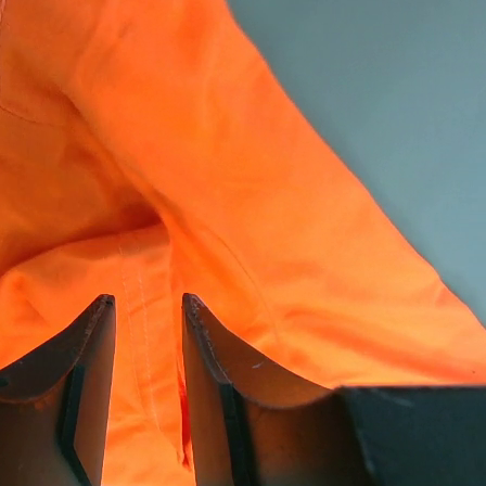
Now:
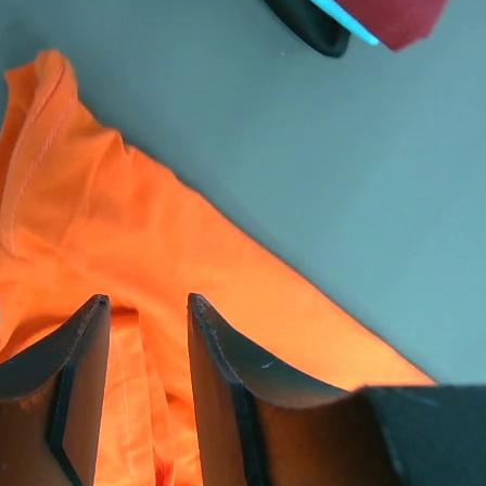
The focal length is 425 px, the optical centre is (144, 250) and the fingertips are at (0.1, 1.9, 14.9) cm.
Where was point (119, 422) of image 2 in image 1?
[138, 353]
